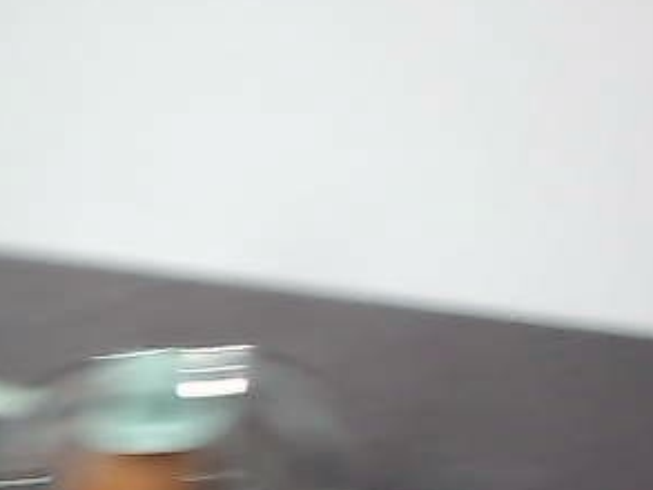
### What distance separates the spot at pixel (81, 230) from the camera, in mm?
897

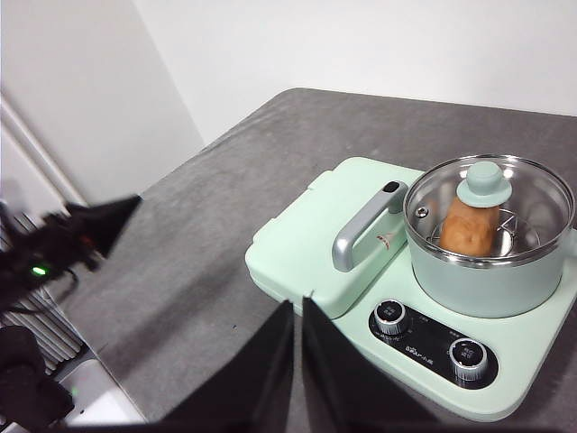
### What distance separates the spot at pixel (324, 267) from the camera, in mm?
487

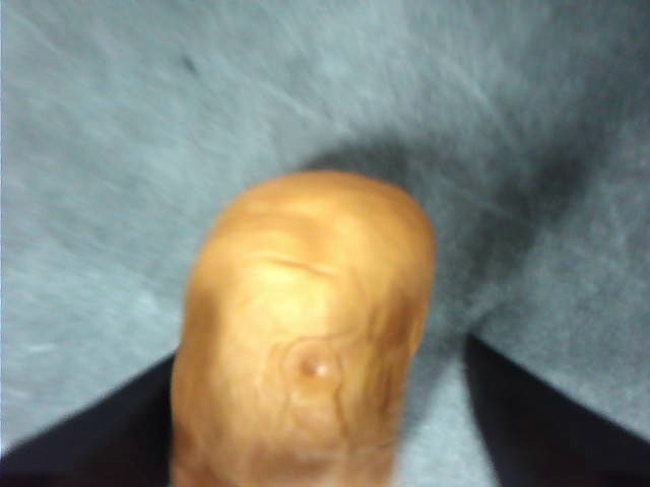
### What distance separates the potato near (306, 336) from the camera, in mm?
76

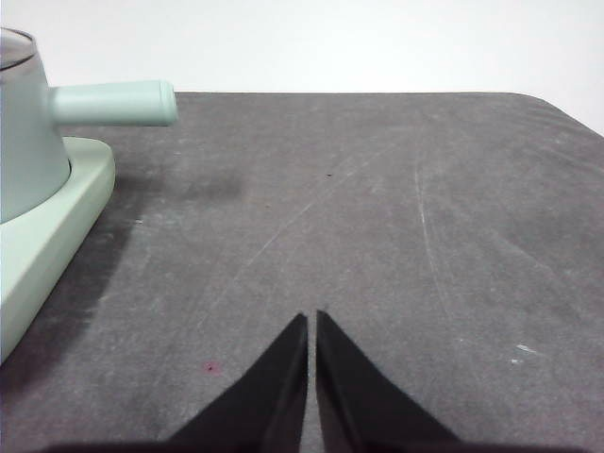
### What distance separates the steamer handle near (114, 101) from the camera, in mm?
288

